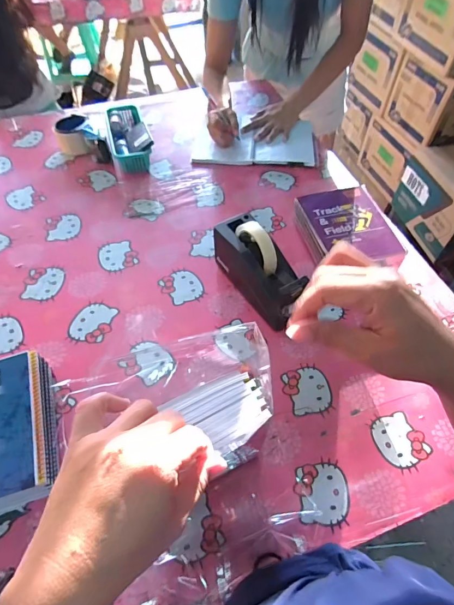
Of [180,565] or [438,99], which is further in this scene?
[438,99]

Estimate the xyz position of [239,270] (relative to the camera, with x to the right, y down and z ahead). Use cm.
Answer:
(2.3, -5.2, 64.3)

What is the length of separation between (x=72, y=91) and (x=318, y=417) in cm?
231.7

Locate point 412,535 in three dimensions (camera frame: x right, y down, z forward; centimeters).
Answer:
(65.1, 82.2, 114.0)

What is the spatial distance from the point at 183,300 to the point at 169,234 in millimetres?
175

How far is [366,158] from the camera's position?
2.10 m

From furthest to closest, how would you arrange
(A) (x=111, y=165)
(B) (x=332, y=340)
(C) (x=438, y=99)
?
(C) (x=438, y=99) → (A) (x=111, y=165) → (B) (x=332, y=340)

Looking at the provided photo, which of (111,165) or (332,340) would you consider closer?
(332,340)

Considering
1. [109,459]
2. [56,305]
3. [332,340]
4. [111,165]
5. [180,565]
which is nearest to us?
[109,459]

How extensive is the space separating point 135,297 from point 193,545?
0.42 meters

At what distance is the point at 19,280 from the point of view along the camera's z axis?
2.301ft

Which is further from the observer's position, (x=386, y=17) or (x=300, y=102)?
(x=386, y=17)

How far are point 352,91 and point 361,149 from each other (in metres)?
0.29

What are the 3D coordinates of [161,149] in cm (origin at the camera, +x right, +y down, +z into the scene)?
(-16.1, -37.3, 95.8)

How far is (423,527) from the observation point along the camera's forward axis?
3.703ft

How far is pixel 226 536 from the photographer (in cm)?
43.2

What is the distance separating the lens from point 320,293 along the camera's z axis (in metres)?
0.24

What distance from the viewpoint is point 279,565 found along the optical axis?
36.8 cm

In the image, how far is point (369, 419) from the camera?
0.52 m

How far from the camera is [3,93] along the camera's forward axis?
4.765 feet

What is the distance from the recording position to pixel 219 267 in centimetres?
70.7

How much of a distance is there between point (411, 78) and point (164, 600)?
6.843 feet

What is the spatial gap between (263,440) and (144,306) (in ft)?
1.05
